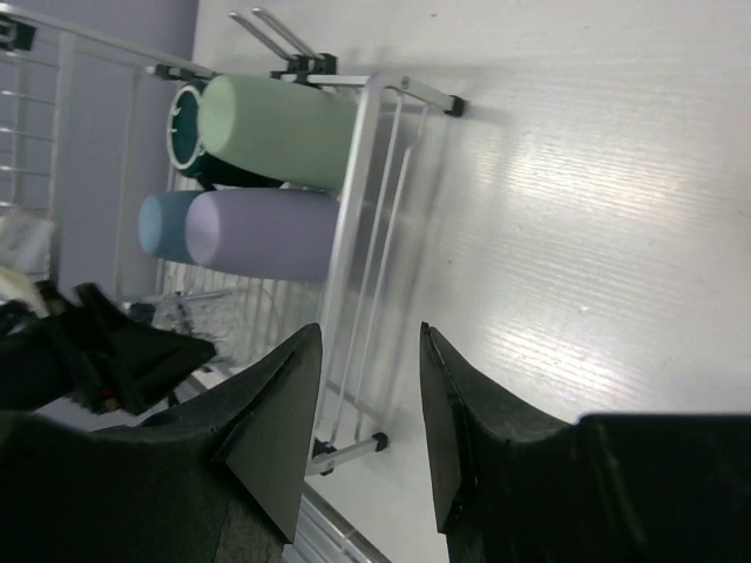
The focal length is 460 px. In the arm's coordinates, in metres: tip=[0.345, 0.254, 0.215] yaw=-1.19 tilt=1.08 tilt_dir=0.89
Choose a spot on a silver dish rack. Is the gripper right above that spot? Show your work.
Silver dish rack: pixel (358, 299)
Spot straight below the gripper: (591, 308)
Error right in the picture ≈ -0.211 m
Error up in the picture ≈ 0.000 m
Picture right, in the arm's axes = (cos(yaw), sin(yaw)) = (cos(-1.19), sin(-1.19)) = (0.372, -0.928)
Picture up, in the arm's axes = (-sin(yaw), cos(yaw)) = (0.928, 0.372)
Move = error right × picture right + error up × picture up = -0.211 × (0.372, -0.928) + 0.000 × (0.928, 0.372) = (-0.078, 0.196) m
New position = tip + move = (0.345, 0.254) + (-0.078, 0.196) = (0.267, 0.450) m
Length of the move = √((-0.078)² + 0.196²) = 0.211 m
Lined up (within 0.02 m)? 0.211 ≥ 0.02, so no
